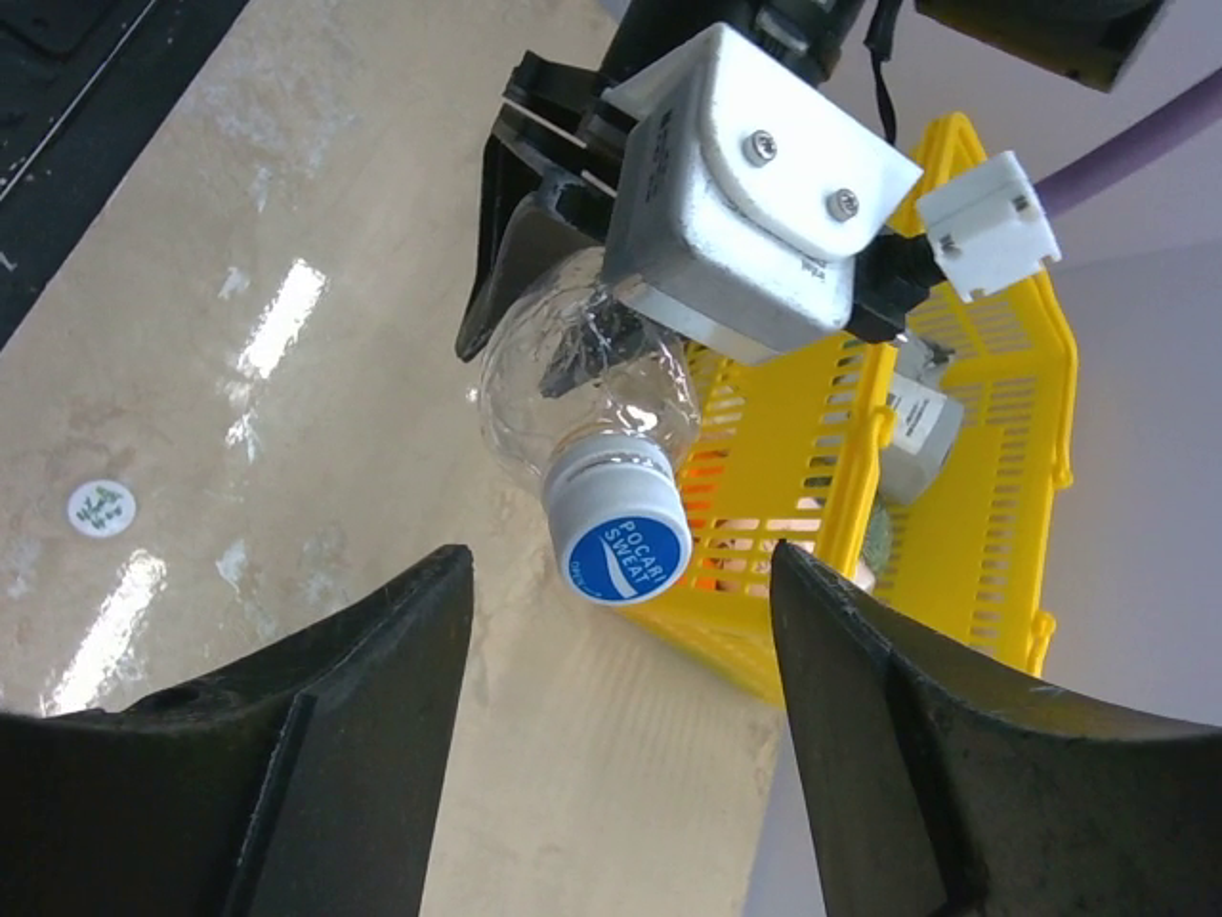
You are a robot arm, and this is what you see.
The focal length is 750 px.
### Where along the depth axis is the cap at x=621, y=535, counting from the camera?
16.1 cm.

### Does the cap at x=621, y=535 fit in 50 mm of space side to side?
Yep.

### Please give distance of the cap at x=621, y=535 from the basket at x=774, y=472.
36.2 cm.

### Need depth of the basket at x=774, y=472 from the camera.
50.8 cm.

